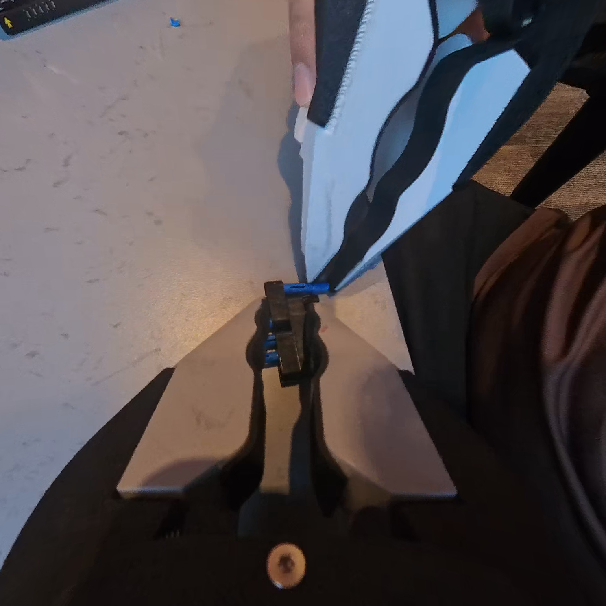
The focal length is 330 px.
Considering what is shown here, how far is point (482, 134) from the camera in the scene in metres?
0.13

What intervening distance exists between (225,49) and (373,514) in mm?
241

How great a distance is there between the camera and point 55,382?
4.89 inches

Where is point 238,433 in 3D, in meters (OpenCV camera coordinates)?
(-0.015, 0.031, 0.072)

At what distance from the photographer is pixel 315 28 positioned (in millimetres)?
104

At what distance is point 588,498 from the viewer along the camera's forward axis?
0.18 m

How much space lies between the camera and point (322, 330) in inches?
4.38

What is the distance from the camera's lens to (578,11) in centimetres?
11.8

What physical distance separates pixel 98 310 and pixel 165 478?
4.04 inches

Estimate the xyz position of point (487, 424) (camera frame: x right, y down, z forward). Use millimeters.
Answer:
(138, 94, 245)

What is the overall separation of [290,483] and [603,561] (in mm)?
194

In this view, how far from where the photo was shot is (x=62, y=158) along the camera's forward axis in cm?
15.8

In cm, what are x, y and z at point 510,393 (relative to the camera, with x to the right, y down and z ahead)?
(14.4, 6.5, 23.0)

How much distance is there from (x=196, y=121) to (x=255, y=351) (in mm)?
140

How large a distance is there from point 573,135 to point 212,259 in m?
0.42

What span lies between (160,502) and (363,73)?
0.416ft

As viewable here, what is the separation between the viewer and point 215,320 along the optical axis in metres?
0.15

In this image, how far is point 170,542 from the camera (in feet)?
0.16
